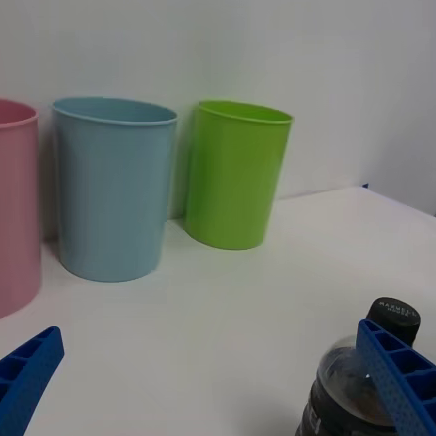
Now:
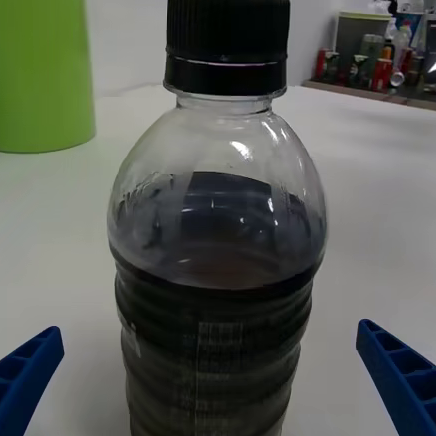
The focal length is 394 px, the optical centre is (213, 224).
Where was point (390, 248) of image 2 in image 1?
out of view
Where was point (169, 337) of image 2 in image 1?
[337, 431]
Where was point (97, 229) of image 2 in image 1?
[263, 325]
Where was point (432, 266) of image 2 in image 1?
out of view
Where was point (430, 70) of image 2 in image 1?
out of view
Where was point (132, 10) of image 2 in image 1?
[306, 139]
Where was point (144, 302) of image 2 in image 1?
[329, 412]
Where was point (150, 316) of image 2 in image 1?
[330, 419]
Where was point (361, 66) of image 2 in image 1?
out of view
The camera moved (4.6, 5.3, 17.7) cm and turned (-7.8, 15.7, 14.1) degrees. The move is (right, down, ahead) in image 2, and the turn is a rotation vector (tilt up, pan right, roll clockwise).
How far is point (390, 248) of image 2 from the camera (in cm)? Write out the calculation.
In image 1: out of view, so can't triangulate
Depth ≈ 32.6 cm
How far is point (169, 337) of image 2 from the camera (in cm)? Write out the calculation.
In image 1: (337, 431)
Lens distortion: small
Without the rotation = (337, 431) rotated by (7.8, -15.7, -14.1) degrees = (257, 338)
Parallax in x = 257 − 169 = 88 px
Pixels from centre = 257 − 213 = 44 px
Depth = (focal length × move right − pixels from centre × move ahead) ÷ parallax = (394 × 4.6 − 44 × 17.7) ÷ 88 = (1812.4 − 778.8) ÷ 88 = 1033.6 ÷ 88 = 11.7 cm
